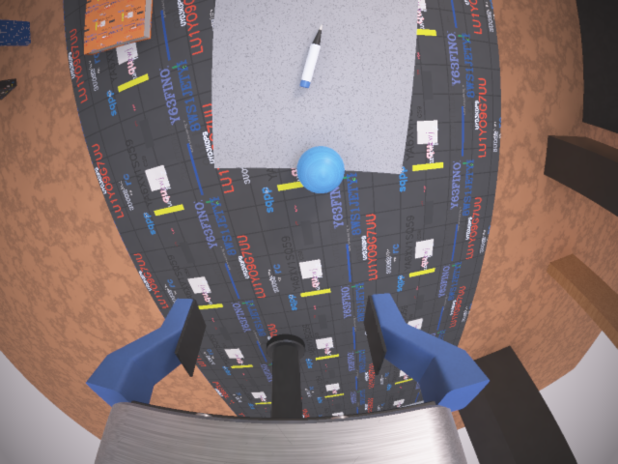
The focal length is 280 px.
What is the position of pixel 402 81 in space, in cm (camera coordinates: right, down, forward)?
(13.9, -22.3, 35.2)

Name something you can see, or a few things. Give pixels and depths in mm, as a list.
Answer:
- ball [321,169]: 345 mm
- marker [311,60]: 322 mm

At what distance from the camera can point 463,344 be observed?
1783mm

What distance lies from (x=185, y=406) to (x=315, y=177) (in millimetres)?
2592

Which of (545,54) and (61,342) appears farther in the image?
(61,342)

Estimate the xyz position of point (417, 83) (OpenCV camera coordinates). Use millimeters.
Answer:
(165, -225, 354)

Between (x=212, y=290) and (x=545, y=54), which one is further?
(x=545, y=54)

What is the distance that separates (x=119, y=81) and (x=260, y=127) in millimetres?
248

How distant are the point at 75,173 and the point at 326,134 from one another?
4.277 ft

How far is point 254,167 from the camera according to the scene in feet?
1.322

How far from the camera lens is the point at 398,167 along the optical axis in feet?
1.369

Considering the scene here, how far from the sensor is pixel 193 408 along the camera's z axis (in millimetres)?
2004

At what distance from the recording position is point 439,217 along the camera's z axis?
0.467 metres

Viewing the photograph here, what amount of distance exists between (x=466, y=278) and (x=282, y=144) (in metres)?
0.487

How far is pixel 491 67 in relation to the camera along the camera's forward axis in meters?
0.336

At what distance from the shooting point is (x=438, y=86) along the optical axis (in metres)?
0.355

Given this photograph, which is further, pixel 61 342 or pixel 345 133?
pixel 61 342

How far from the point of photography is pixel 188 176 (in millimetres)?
400
